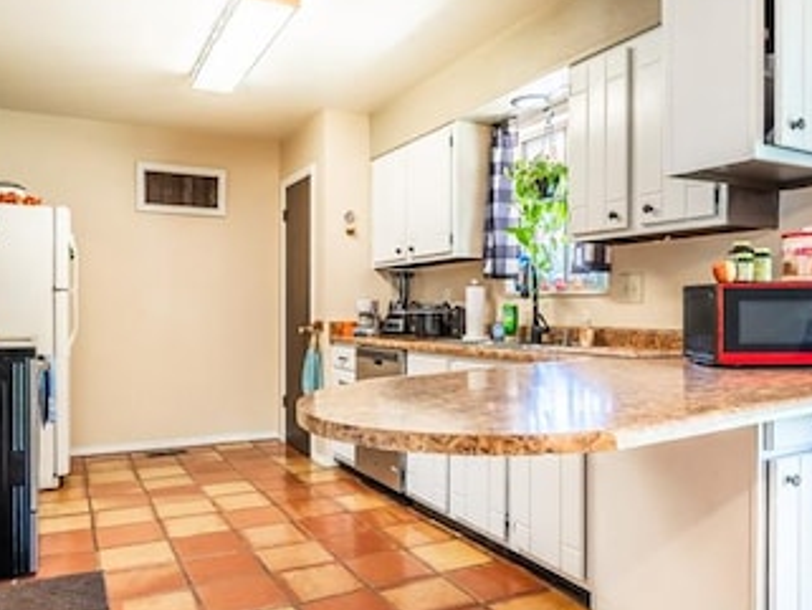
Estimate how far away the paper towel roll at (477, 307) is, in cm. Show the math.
Edges: (477, 280), (477, 341)
True size ≈ 36.2 cm
Size in the image = 341 - 280 = 61 px
Focal length ≈ 670 px
Depth = focal length × true size / size in the image = 670 × 36.2 / 61 = 397.6 cm
